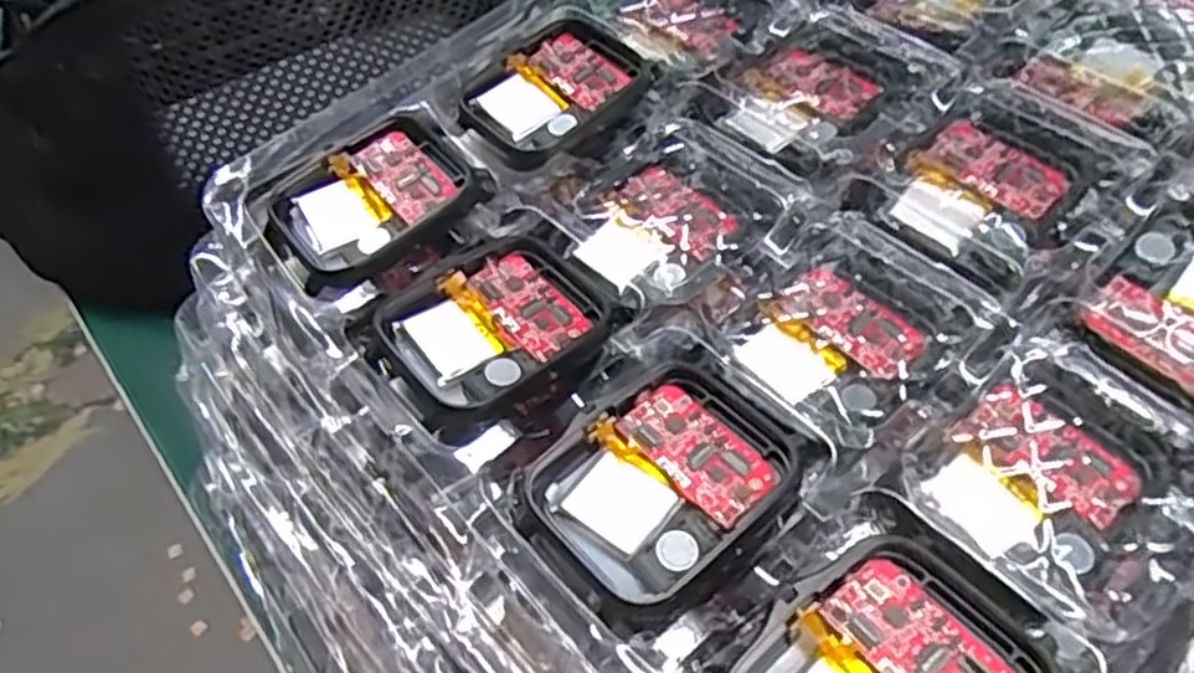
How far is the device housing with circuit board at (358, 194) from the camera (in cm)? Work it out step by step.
Edges: (281, 262), (459, 148)
True size ≈ 4.9 cm
Size in the image = √((459 - 281)² + (262 - 148)²) = 211 px
Focal length ≈ 870 px
Depth = focal length × true size / size in the image = 870 × 4.9 / 211 = 20.2 cm
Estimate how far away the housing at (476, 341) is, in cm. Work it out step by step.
Edges: (405, 398), (586, 276)
True size ≈ 4.6 cm
Size in the image = √((586 - 405)² + (398 - 276)²) = 218 px
Depth = focal length × true size / size in the image = 870 × 4.6 / 218 = 18.4 cm
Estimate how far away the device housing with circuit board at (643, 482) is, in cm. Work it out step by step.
Edges: (565, 584), (759, 408)
True size ≈ 4.8 cm
Size in the image = √((759 - 565)² + (584 - 408)²) = 262 px
Depth = focal length × true size / size in the image = 870 × 4.8 / 262 = 15.9 cm
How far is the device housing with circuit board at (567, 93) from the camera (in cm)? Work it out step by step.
Edges: (616, 37), (506, 165)
True size ≈ 4.3 cm
Size in the image = √((616 - 506)² + (165 - 37)²) = 169 px
Depth = focal length × true size / size in the image = 870 × 4.3 / 169 = 22.1 cm
